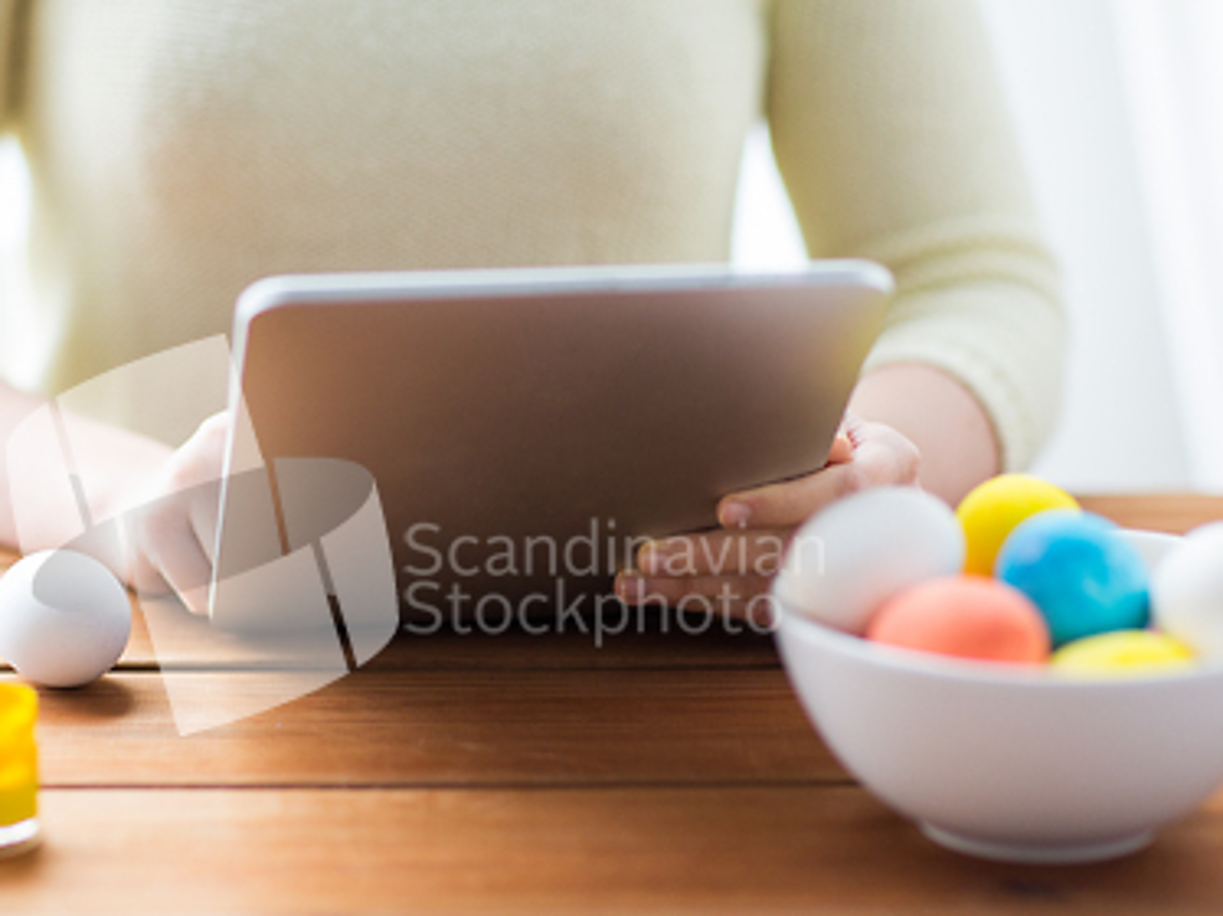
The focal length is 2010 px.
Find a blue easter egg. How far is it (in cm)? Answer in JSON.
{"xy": [1077, 574], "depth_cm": 54.4}
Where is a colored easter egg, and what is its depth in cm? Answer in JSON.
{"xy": [966, 623], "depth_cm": 51.6}
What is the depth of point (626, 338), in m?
0.602
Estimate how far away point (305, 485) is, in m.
0.669
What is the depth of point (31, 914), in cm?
51.7
